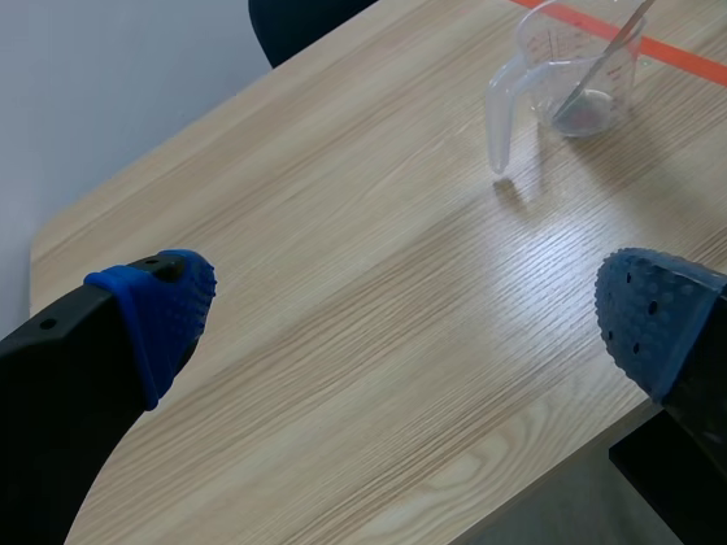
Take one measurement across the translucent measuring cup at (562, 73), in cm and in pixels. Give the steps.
Real span ≈ 11.2 cm
Edges: (535, 7), (588, 136)
Span in pixels = sqrt((588 - 535)^2 + (136 - 7)^2) = 139 px
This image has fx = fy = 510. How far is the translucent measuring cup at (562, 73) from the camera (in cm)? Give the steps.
Distance = focal length * real span / span in pixels = 510 * 11.2 / 139 = 41.1 cm
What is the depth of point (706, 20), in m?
0.45
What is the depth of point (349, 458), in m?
0.33
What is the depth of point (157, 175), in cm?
63.5
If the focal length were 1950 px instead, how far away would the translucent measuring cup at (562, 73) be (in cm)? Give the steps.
Distance = focal length * real span / span in pixels = 1950 * 11.2 / 139 = 157.1 cm
